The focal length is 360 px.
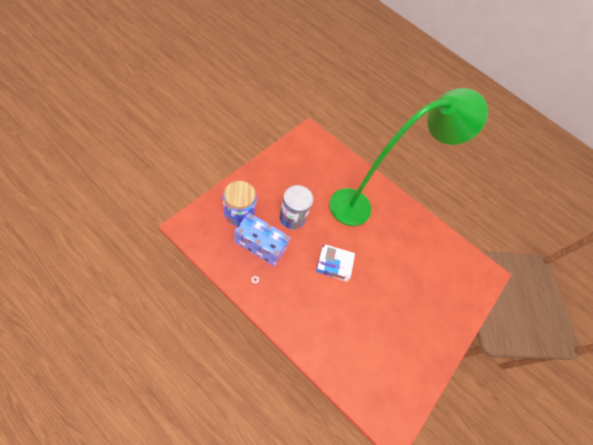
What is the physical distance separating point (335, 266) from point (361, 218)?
6.95 inches

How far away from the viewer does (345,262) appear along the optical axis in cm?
91.3

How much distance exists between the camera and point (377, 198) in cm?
106.4

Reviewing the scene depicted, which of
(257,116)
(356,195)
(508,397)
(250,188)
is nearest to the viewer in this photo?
(250,188)

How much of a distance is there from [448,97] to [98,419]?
1.685 metres

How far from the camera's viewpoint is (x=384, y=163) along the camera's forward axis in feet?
7.660

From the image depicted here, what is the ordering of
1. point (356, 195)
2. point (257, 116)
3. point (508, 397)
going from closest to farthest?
1. point (356, 195)
2. point (508, 397)
3. point (257, 116)

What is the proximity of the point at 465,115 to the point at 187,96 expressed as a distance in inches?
78.35

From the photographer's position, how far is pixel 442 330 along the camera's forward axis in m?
0.896

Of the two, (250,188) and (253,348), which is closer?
(250,188)

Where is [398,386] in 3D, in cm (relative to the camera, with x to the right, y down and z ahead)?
(23.2, 37.3, 81.6)

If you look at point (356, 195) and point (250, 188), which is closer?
point (250, 188)

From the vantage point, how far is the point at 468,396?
1707mm

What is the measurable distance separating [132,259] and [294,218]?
1197 mm

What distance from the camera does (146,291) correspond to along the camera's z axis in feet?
5.605

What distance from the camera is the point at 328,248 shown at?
0.925 m

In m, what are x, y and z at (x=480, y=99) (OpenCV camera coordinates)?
(0.423, -0.282, 0.823)

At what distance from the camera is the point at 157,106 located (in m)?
2.270

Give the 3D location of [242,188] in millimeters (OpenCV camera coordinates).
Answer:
(-133, -84, 888)

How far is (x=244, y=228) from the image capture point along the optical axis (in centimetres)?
87.2

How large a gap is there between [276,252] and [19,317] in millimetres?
1414

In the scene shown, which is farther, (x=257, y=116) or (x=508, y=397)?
(x=257, y=116)

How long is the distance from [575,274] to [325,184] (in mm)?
1967
